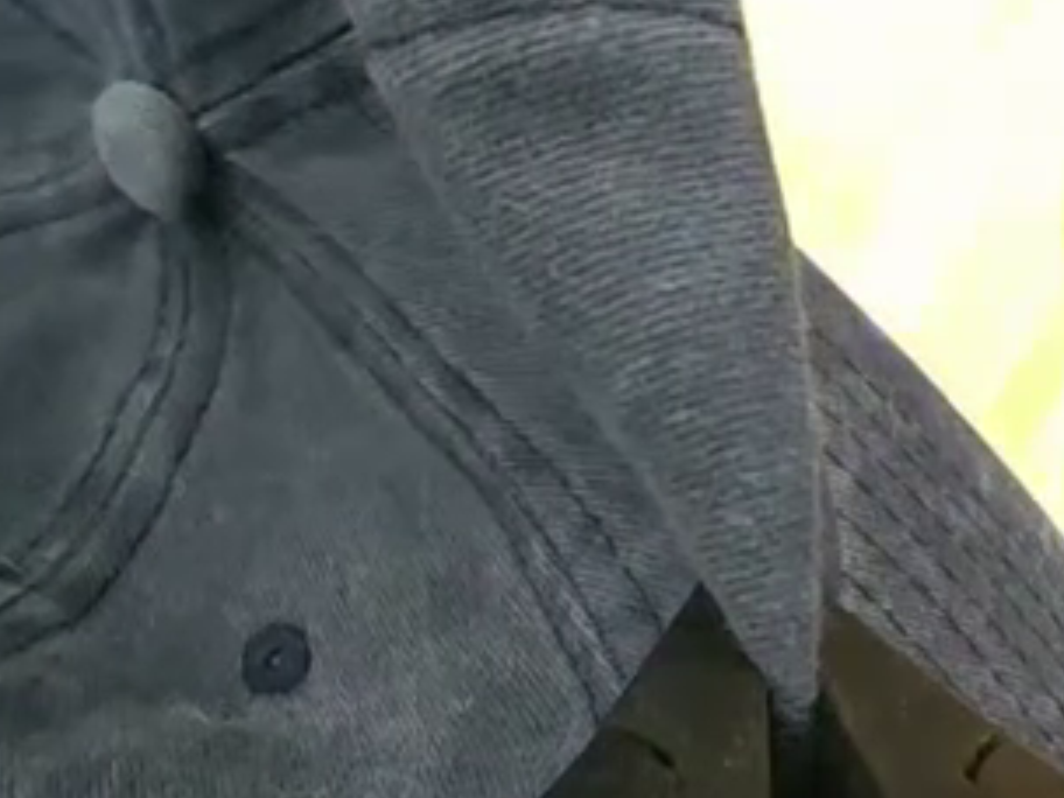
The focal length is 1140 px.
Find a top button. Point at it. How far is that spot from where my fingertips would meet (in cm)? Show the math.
Where the fingertips would meet: pixel (785, 637), depth ≈ 11.0 cm
Top button: pixel (152, 145), depth ≈ 13.9 cm
Ahead = object depth - fingertip depth = 13.9 - 11.0 = 2.9 cm
Right of the fingertips ≈ -7.5 cm
Down from the fingertips ≈ -5.5 cm
Straight-line distance = sqrt(ahead^2 + right^2 + down^2) = sqrt(2.9^2 + (-7.5)^2 + (-5.5)^2) = 9.7 cm
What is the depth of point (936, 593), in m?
0.11
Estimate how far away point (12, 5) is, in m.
0.15
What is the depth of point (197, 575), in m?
0.14
